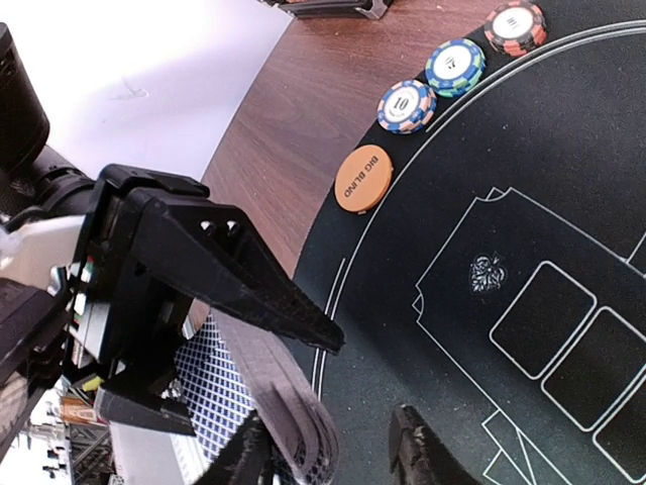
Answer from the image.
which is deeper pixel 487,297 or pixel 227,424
Pixel 487,297.
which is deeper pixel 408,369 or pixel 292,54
Pixel 292,54.
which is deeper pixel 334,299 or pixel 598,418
Pixel 334,299.
